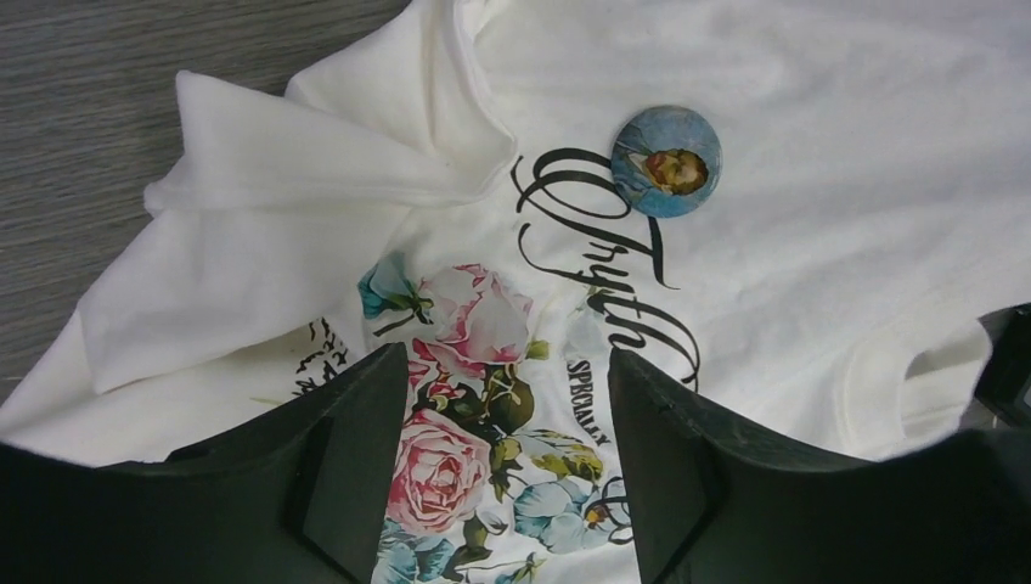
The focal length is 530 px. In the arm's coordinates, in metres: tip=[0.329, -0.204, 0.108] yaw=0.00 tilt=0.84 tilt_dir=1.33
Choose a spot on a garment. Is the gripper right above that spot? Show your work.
Garment: at (388, 207)
Going straight down, the gripper lands at: (461, 326)
Gap right in the picture ≈ -0.029 m
Gap up in the picture ≈ 0.048 m
Picture right, in the arm's axes = (cos(yaw), sin(yaw)) = (cos(0.00), sin(0.00)) = (1.000, 0.000)
Picture up, in the arm's axes = (-sin(yaw), cos(yaw)) = (0.000, 1.000)
Move = gap right × picture right + gap up × picture up = -0.029 × (1.000, 0.000) + 0.048 × (0.000, 1.000) = (-0.029, 0.048) m
Target = tip + move = (0.329, -0.204) + (-0.029, 0.048) = (0.300, -0.156) m
Length of the move = √((-0.029)² + 0.048²) = 0.056 m
Lined up (within 0.02 m)? 0.056 ≥ 0.02, so no
